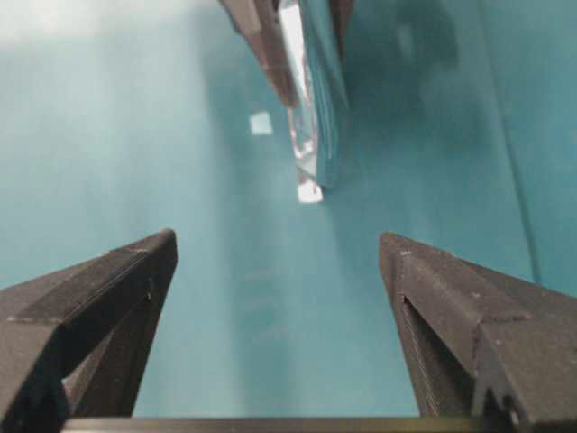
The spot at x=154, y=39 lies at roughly 37.6 centimetres from the camera.
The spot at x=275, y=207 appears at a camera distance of 36.5 centimetres.
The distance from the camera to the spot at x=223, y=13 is 37.7 centimetres.
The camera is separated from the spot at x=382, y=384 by 35.4 centimetres.
